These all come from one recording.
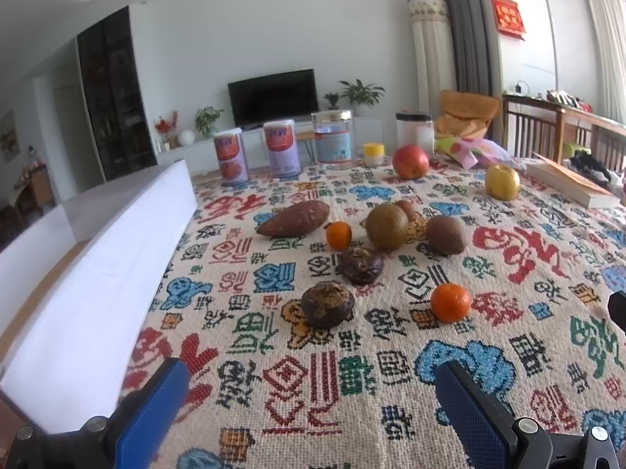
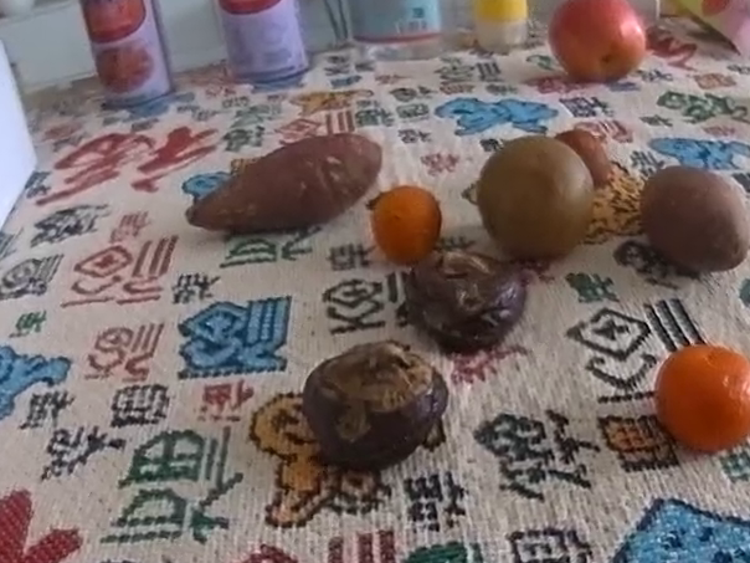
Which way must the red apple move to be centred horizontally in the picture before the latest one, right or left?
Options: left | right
left
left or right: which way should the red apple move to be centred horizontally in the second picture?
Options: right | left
left
